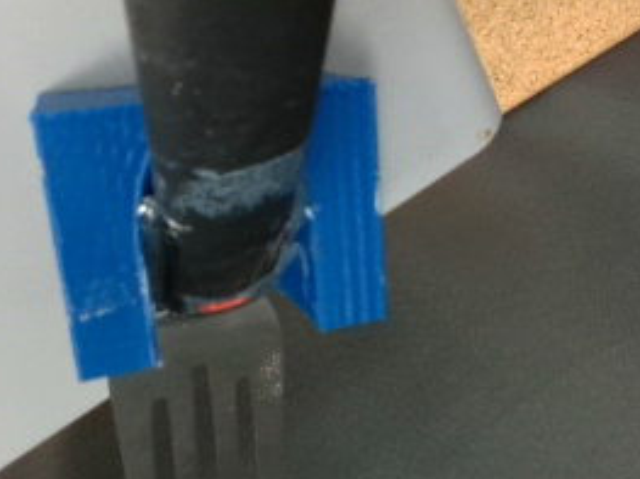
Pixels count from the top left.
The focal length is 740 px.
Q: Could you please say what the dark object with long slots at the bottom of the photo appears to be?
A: It appears to be the head of a slotted spatula.
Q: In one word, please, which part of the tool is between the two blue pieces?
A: Handle
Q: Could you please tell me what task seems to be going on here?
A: Gripping a kitchen utensil
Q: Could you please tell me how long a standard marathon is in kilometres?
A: About 42.2 kilometres
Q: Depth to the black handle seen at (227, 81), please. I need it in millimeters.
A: 82
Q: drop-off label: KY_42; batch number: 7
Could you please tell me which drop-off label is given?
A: KY_42
